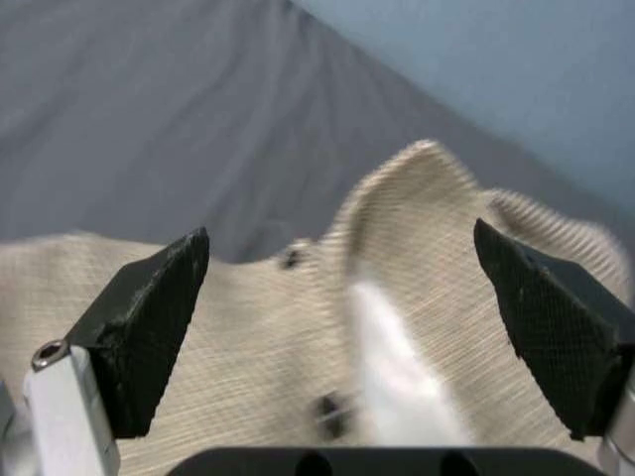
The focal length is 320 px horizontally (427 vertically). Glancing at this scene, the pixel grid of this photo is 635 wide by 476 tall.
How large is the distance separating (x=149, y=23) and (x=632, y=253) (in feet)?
2.361

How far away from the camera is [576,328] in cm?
7.6

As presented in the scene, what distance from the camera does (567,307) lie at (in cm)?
7.9

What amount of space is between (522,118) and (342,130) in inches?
9.67

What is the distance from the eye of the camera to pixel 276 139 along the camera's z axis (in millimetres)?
420

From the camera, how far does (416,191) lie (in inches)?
9.35

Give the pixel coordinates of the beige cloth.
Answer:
(249, 328)

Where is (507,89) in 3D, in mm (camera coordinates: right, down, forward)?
(260, -151, 430)

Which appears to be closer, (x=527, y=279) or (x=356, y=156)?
(x=527, y=279)

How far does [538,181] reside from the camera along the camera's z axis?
39.2cm

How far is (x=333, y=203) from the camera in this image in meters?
0.372

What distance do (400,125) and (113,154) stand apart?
0.385 meters

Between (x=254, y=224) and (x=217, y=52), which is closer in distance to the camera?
(x=254, y=224)

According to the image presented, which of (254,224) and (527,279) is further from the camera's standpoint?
(254,224)

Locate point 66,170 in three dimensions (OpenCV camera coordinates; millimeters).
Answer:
(-329, -69, 425)

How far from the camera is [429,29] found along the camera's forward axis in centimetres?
46.7

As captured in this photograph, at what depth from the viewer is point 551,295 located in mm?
84
